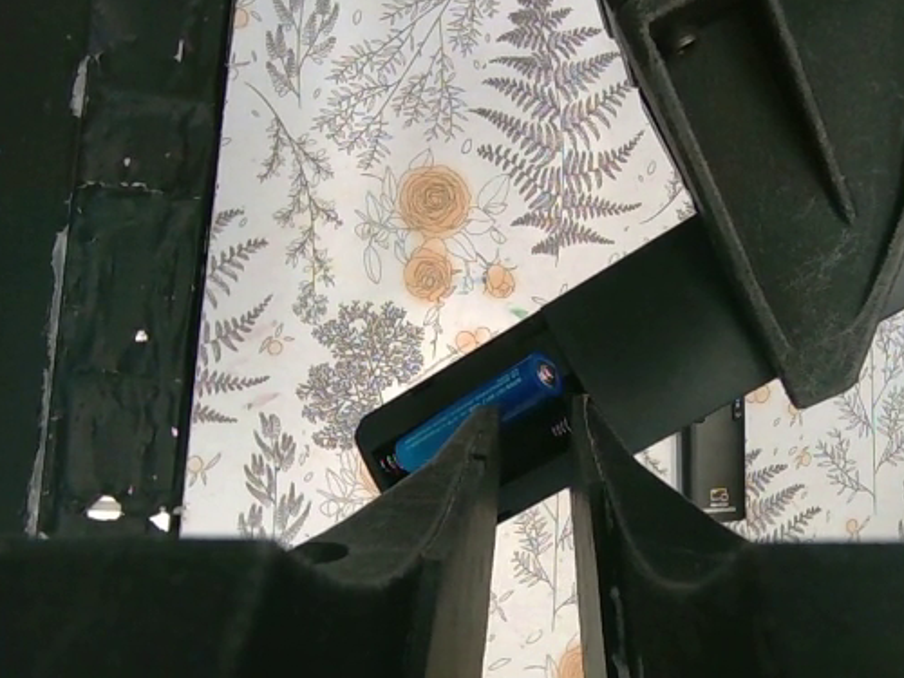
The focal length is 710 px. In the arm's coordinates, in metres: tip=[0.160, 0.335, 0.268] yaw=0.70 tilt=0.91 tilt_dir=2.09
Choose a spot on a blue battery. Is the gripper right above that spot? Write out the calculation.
Blue battery: at (508, 387)
Going straight down, the gripper lands at: (530, 415)
Offset right in the image ≈ -0.005 m
Offset up in the image ≈ 0.005 m
Image right, in the arm's axes = (cos(yaw), sin(yaw)) = (cos(0.70), sin(0.70)) = (0.765, 0.644)
Image up, in the arm's axes = (-sin(yaw), cos(yaw)) = (-0.644, 0.765)
Move = offset right · image right + offset up · image up = -0.005 · (0.765, 0.644) + 0.005 · (-0.644, 0.765) = (-0.007, 0.001) m
New position = tip + move = (0.160, 0.335) + (-0.007, 0.001) = (0.153, 0.336) m
Distance to move = √((-0.007)² + 0.001²) = 0.007 m
Lined up (within 0.02 m)? 0.007 < 0.02, so yes
